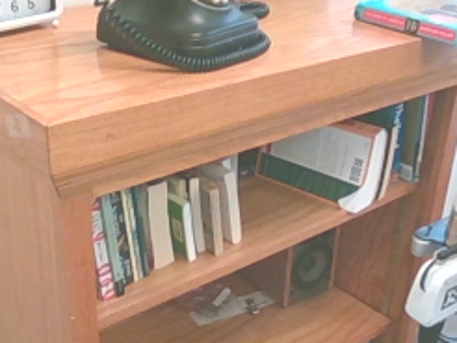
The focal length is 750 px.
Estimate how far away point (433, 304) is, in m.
0.860
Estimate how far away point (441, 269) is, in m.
0.856
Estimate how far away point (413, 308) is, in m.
0.880
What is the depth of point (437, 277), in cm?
85.2
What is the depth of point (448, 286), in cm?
86.1
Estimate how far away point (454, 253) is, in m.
0.860
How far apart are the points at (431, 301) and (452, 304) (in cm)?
4.7
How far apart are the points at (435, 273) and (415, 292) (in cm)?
3.5
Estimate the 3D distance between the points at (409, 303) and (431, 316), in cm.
2.9
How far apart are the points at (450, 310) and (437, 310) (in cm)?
3.1
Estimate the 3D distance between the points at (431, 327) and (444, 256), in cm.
11.3
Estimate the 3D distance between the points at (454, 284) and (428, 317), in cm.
5.0
